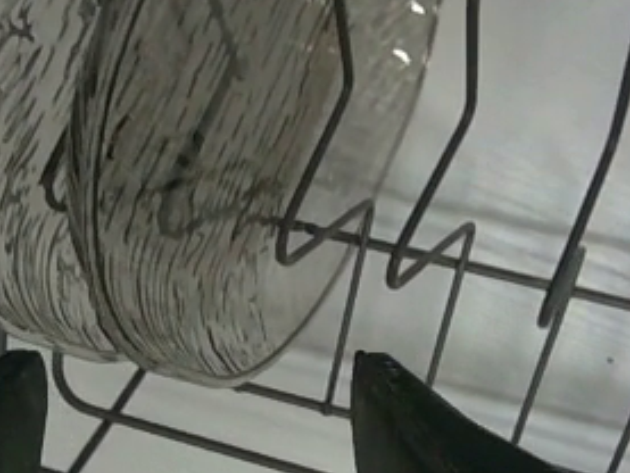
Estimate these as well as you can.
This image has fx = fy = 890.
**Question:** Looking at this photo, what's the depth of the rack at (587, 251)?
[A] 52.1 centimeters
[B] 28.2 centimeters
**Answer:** B

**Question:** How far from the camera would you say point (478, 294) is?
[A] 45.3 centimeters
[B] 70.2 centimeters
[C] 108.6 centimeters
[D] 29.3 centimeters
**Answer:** D

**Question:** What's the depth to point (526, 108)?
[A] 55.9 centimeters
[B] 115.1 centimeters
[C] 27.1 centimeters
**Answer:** C

